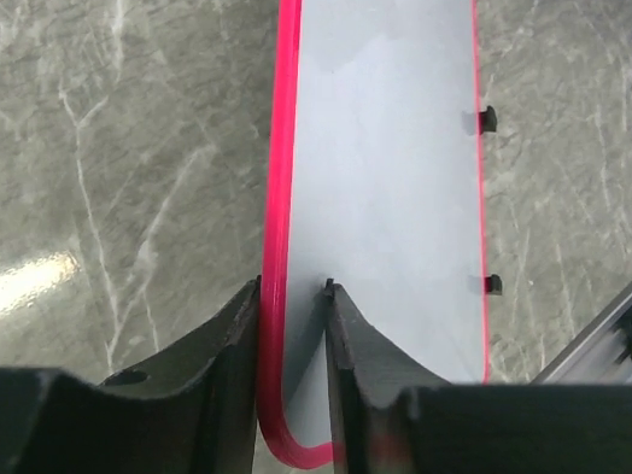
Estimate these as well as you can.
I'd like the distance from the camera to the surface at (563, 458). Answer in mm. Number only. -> 32
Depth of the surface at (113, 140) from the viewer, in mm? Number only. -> 314
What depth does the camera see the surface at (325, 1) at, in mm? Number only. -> 168
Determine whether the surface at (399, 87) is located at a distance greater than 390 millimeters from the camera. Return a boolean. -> false
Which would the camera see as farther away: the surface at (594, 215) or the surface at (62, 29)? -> surface at (594, 215)
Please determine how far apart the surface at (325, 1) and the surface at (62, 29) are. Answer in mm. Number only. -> 229
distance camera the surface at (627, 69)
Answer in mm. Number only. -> 555
